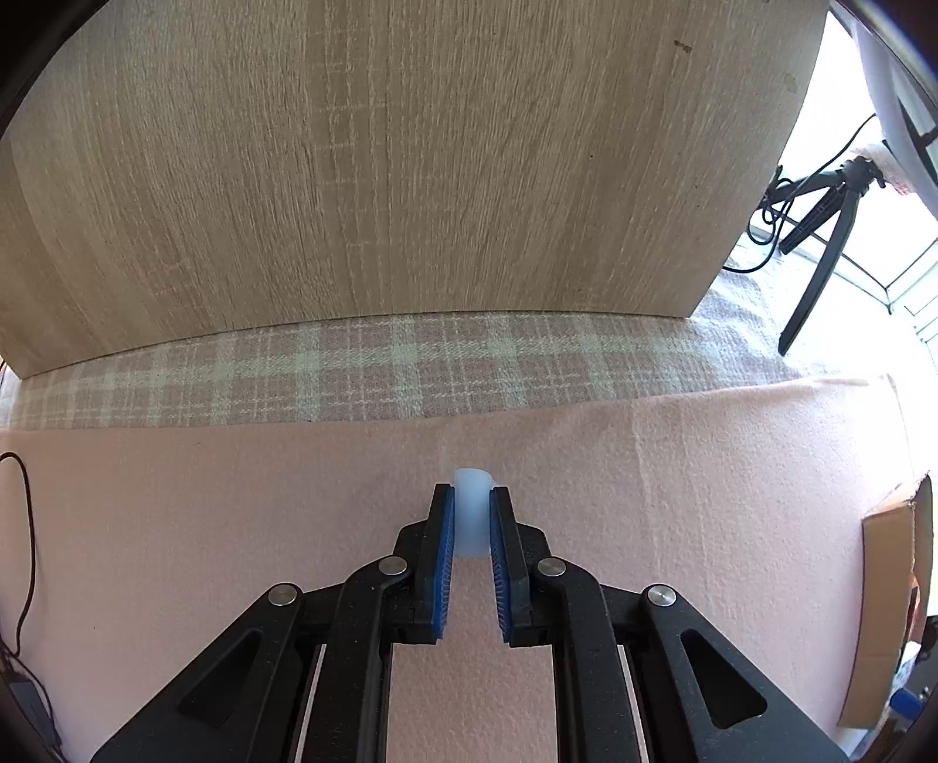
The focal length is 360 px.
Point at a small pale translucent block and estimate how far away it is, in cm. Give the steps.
Position in the image: (470, 517)
Opposite edges: (474, 468), (474, 559)
Size in pixels = 559 − 468 = 91 px
Physical size ≈ 3.0 cm
Distance from the camera = focal length × physical size / size in pixels = 360 × 3.0 / 91 = 11.9 cm
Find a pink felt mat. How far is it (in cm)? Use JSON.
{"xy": [176, 529], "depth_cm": 11.2}
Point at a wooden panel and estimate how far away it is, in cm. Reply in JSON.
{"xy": [381, 177], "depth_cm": 10.2}
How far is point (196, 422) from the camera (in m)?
0.131
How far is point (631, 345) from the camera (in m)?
0.179
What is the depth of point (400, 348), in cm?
15.9
